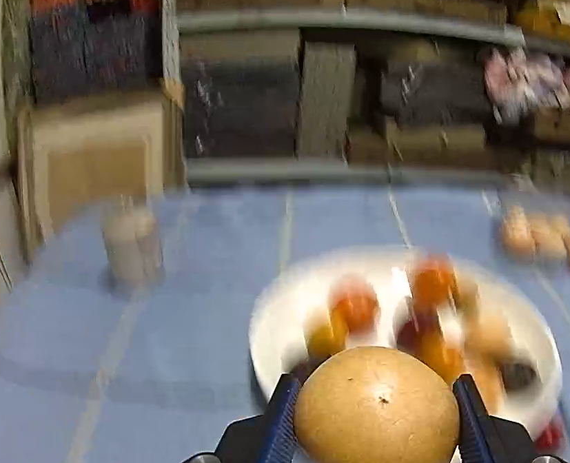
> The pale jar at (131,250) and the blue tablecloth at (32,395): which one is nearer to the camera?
The blue tablecloth
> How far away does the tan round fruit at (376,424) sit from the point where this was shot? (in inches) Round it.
4 in
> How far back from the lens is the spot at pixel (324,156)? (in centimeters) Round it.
145 cm
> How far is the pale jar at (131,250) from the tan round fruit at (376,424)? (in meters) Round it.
0.40 m
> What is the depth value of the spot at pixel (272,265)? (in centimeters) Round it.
49 cm
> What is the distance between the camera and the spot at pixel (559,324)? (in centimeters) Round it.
36 cm
